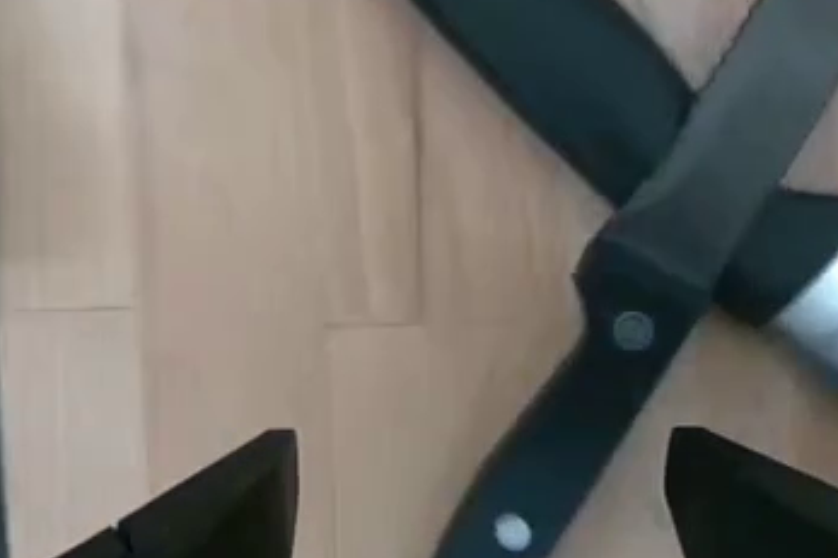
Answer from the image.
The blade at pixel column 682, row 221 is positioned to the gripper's right.
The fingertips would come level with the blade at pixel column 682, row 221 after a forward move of 1.1 cm.
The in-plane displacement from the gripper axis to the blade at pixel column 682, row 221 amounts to 2.8 cm right and 3.1 cm up.
